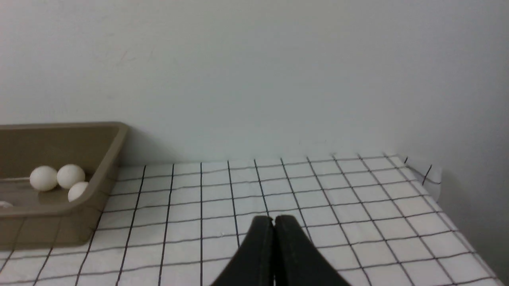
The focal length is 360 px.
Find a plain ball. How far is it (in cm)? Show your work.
Position in the image: (43, 176)
Edges: (42, 166), (43, 191)
Apparent size = √((43 - 42)² + (191 - 166)²) = 25 px
Actual size ≈ 3.6 cm
Depth = focal length × actual size / apparent size = 360 × 3.6 / 25 = 51.8 cm
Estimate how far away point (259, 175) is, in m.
0.528
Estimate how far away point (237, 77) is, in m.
0.530
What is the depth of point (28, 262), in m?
0.377
